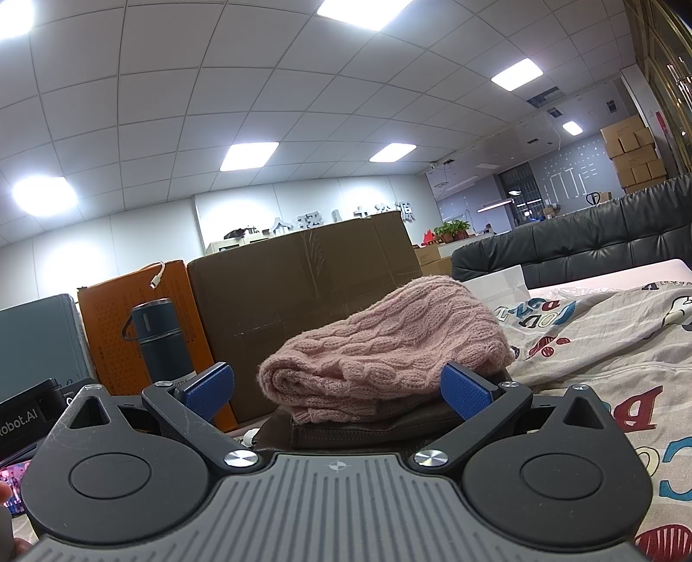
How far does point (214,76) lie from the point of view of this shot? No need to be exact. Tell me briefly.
From the lens, point (214,76) is about 1.9 m away.

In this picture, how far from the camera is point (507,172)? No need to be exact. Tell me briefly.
The scene depth at point (507,172) is 5.8 m.

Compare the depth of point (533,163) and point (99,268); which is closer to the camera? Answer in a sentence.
When point (533,163) and point (99,268) are compared by distance to the camera, the closer is point (99,268).

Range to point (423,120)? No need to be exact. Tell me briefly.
The distance from the camera to point (423,120) is 3.7 m.

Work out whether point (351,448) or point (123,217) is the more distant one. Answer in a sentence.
Of point (351,448) and point (123,217), the one with the larger depth is point (123,217).

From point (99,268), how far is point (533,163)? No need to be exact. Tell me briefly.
distance from point (99,268) to point (533,163) is roughly 8.0 m

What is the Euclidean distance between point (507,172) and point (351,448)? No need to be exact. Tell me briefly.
Point (507,172) and point (351,448) sit about 7.1 m from each other.

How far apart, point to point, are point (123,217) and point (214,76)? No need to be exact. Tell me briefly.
The straight-line distance between point (123,217) and point (214,76) is 2.4 m.

